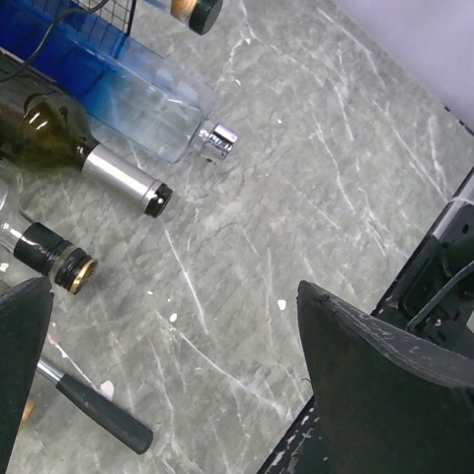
[request] Is it wrong to say the black cap @ <198, 20> isn't to the left of the black handle?
A: no
B: yes
[reply] A
[request] To slide the black cap @ <198, 20> away from the black handle, which way do I push it, right or left, from the camera's view?
A: left
B: right
[reply] B
